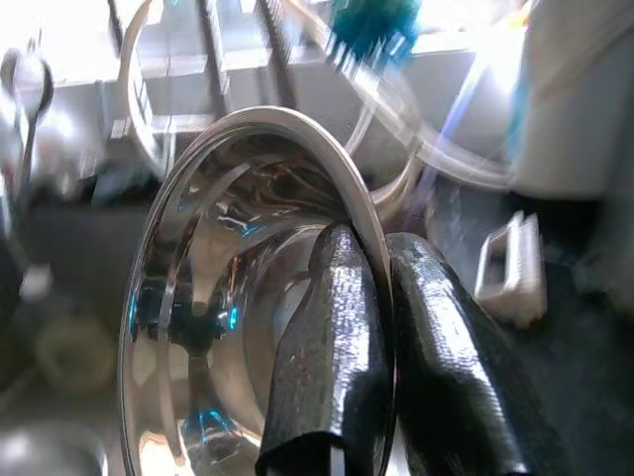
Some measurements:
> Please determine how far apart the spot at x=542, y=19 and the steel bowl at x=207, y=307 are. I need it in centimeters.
roughly 25.3 centimeters
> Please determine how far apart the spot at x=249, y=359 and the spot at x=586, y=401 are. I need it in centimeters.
roughly 14.8 centimeters
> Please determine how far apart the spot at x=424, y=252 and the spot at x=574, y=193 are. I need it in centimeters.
roughly 27.0 centimeters
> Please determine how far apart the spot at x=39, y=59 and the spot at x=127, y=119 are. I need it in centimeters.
roughly 15.3 centimeters
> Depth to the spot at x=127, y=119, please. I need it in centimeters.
roughly 42.0 centimeters
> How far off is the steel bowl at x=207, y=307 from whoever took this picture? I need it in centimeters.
roughly 17.0 centimeters
